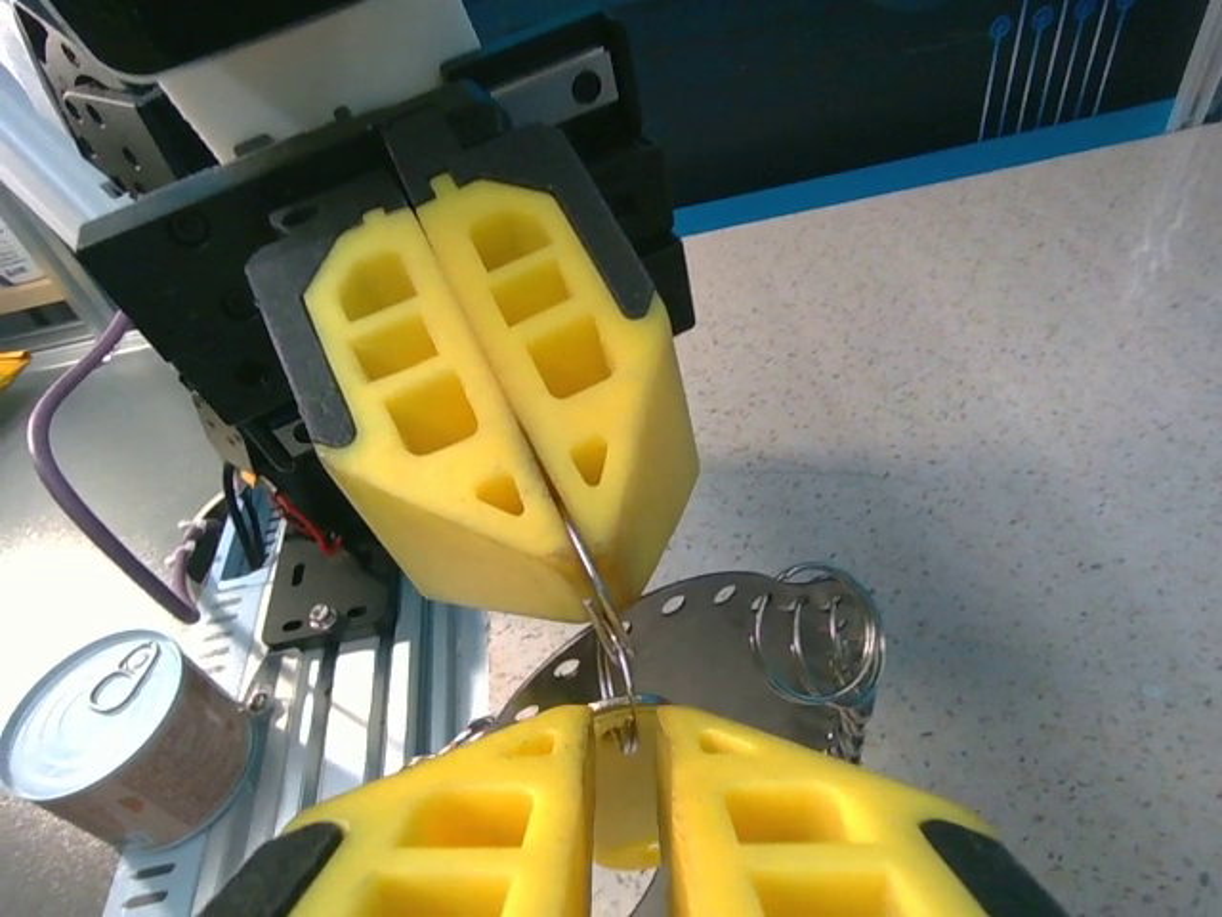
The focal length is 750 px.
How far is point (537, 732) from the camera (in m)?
0.082
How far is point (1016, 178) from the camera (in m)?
0.623
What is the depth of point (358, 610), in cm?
39.6
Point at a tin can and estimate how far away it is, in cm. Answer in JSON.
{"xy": [125, 744], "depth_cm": 29.0}
